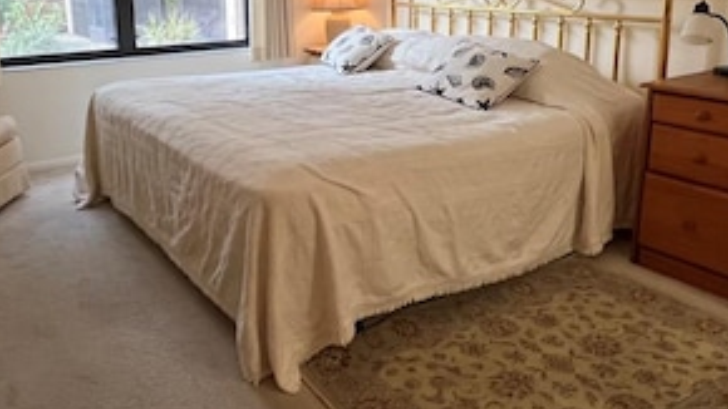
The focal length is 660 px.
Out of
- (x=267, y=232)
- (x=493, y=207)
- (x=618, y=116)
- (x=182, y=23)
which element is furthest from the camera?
(x=182, y=23)

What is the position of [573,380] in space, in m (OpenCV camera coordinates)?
(0.62, 0.51, 2.10)

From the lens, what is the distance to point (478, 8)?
387 cm

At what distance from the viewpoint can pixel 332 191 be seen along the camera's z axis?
2030 mm

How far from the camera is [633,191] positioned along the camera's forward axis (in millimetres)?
3048

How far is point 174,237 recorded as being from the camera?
2.54 meters

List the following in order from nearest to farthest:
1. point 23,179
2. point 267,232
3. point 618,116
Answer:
point 267,232
point 618,116
point 23,179

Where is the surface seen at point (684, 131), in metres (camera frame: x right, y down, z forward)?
(1.21, -0.29, 2.55)

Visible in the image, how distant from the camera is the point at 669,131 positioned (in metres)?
2.59

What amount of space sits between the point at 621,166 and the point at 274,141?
1.62m

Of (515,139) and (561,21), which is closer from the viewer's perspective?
(515,139)

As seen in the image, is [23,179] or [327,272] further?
[23,179]

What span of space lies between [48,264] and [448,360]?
171 cm

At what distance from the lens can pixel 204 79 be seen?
346 cm

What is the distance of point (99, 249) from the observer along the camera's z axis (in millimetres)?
2919

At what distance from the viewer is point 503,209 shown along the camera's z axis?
2476 millimetres

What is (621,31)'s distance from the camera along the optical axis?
320cm

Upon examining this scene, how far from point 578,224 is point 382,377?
123 cm

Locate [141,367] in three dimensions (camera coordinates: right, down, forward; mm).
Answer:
(-702, 497, 2126)

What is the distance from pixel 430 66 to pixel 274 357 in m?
2.03

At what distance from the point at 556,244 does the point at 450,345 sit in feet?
2.50

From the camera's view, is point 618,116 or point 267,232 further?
point 618,116

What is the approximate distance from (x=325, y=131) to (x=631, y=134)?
1.45 metres
